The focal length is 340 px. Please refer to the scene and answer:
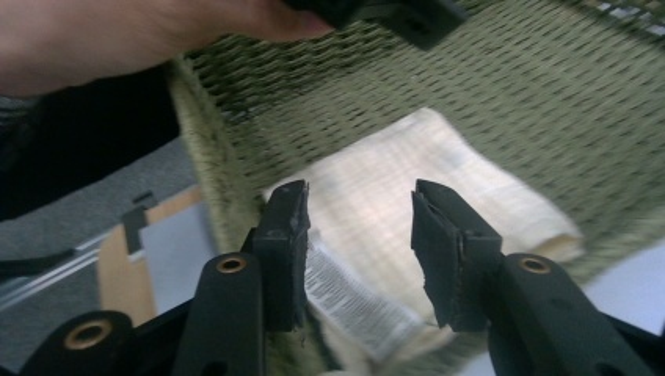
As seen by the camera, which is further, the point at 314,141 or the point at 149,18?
the point at 314,141

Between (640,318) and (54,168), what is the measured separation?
121.3 centimetres

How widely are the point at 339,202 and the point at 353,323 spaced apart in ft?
0.243

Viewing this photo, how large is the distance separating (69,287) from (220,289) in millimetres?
1304

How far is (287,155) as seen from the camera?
280 millimetres

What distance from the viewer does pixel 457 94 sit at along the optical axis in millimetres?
287

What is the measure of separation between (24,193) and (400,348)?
1211 mm

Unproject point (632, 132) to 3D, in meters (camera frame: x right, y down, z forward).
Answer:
(0.213, -0.040, 0.239)

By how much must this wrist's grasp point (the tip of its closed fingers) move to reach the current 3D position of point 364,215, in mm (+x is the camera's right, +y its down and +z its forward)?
(12, 8, 103)

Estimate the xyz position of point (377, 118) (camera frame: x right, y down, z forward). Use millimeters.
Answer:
(39, -60, 287)

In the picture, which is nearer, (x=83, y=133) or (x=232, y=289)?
(x=232, y=289)

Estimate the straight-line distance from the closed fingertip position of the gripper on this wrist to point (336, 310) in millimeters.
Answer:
97

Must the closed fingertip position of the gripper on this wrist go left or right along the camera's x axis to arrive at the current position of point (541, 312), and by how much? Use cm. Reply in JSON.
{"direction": "right", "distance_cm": 2.6}

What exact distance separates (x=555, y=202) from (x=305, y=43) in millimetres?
225

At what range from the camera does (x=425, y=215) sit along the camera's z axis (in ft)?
0.299

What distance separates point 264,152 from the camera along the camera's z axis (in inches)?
11.26

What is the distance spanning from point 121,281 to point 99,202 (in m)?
1.164

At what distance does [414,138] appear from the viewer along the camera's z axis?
23.6 centimetres

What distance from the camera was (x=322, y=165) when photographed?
0.235 metres

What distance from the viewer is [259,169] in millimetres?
275

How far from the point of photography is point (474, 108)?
0.275m

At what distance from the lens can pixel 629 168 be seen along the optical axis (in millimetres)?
224

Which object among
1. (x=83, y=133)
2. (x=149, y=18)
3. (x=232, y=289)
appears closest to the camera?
(x=232, y=289)

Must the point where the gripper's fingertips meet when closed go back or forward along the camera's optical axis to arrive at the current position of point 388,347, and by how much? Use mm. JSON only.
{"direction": "forward", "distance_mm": 62}

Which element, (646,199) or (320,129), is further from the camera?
(320,129)

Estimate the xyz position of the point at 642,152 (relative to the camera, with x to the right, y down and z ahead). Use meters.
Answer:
(0.210, -0.025, 0.229)

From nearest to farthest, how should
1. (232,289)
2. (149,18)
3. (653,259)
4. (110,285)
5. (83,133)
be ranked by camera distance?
(232,289)
(149,18)
(653,259)
(110,285)
(83,133)
